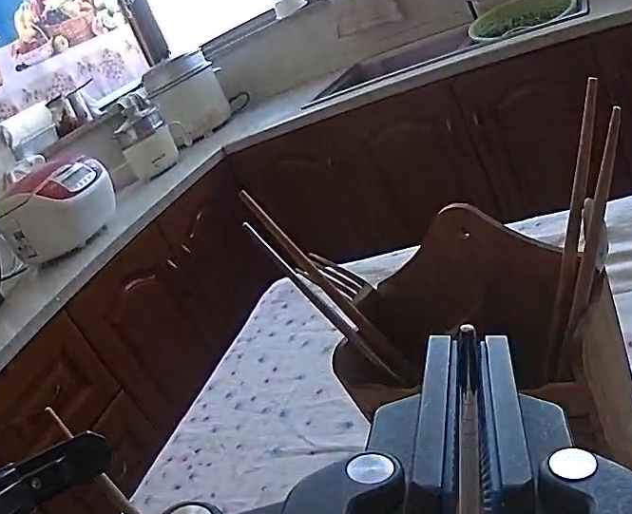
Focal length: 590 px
<question>what depth is point (107, 131) at
Give it in m. Answer in JSON.</question>
<answer>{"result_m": 1.95}</answer>
<question>Find the depth of point (101, 112). Give it in m. Answer in JSON.</question>
<answer>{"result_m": 2.04}</answer>
<question>I'd like the distance from the camera to point (239, 68). Give it in m. Answer in JSON.</question>
<answer>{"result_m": 2.18}</answer>
